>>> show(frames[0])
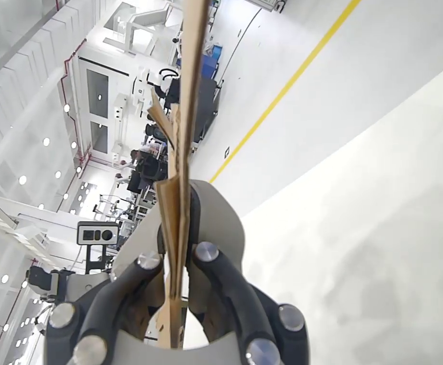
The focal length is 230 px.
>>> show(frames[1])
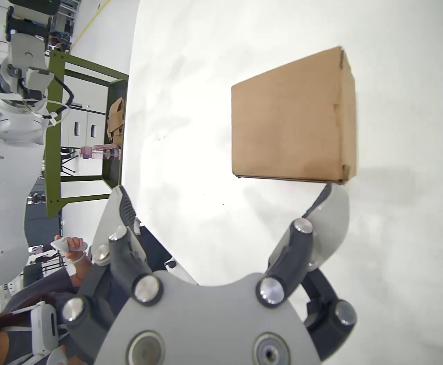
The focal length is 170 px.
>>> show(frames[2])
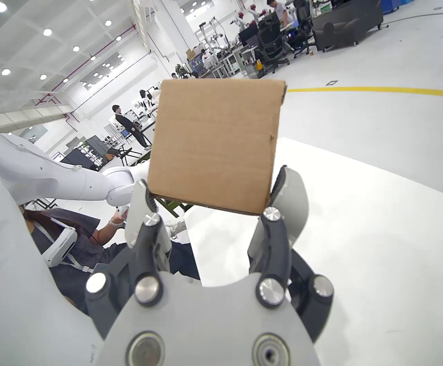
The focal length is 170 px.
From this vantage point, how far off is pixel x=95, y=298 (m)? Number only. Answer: 0.06
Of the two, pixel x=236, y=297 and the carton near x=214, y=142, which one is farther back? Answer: carton near x=214, y=142
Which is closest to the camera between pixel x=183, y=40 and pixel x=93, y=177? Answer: pixel x=93, y=177
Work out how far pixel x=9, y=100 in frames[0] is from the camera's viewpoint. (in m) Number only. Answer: 3.17
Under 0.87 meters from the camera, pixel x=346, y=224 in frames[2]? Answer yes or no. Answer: yes
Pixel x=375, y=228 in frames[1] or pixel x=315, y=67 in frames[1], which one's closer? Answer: pixel x=315, y=67 in frames[1]
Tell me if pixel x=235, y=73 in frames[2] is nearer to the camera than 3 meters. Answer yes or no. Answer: no
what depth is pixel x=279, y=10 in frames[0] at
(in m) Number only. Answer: 2.22
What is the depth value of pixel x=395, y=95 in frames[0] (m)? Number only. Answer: 1.00
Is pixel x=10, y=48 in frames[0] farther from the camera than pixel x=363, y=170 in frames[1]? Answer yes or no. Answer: yes
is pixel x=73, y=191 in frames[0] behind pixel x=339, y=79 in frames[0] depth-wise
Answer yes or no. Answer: yes
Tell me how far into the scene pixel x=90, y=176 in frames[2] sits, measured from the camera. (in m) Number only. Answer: 0.43
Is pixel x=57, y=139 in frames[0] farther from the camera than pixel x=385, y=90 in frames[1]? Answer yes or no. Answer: yes
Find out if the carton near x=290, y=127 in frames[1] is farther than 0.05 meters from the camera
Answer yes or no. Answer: yes
